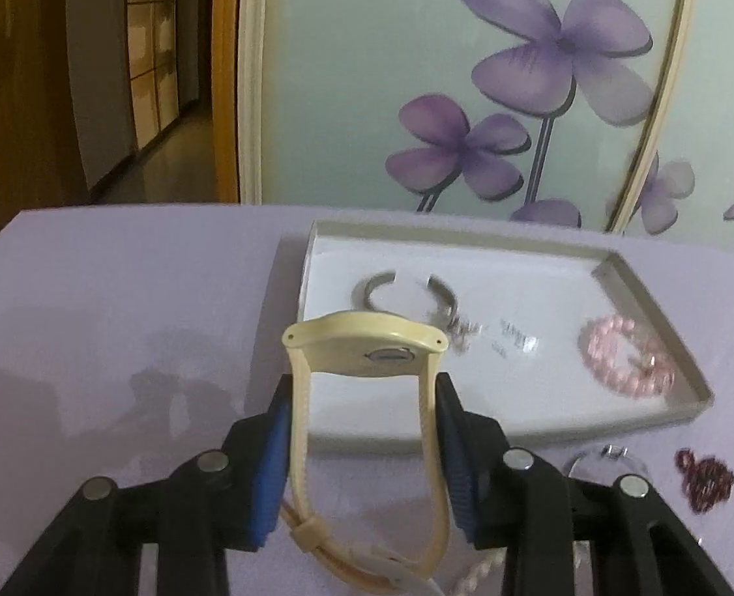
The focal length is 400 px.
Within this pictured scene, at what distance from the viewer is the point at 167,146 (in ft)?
8.22

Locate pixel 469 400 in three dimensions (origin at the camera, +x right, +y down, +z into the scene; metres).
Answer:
(0.061, 0.062, 0.231)

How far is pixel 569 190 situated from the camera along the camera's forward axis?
29.82 inches

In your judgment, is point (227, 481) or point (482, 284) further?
point (482, 284)

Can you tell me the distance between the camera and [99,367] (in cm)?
21.4

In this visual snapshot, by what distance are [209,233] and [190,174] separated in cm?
216.2

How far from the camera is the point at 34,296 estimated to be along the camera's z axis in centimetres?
24.9

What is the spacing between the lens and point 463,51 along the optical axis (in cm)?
56.8

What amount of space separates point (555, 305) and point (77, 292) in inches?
15.51

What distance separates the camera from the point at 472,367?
25.2cm

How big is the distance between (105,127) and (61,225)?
196.6 cm

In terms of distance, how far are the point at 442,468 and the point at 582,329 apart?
250 mm

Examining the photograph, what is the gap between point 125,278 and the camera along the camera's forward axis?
28.0 centimetres

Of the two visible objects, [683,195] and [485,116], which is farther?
[683,195]

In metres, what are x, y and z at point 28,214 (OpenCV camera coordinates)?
(-0.400, -0.095, 0.338)

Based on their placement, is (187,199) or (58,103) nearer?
(58,103)

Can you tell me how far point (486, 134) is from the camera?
67.3cm

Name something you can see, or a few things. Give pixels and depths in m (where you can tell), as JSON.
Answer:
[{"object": "cream watch", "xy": [362, 348], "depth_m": 0.113}, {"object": "grey tray", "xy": [655, 420], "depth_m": 0.206}, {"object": "dark red bead bracelet", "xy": [704, 479]}]
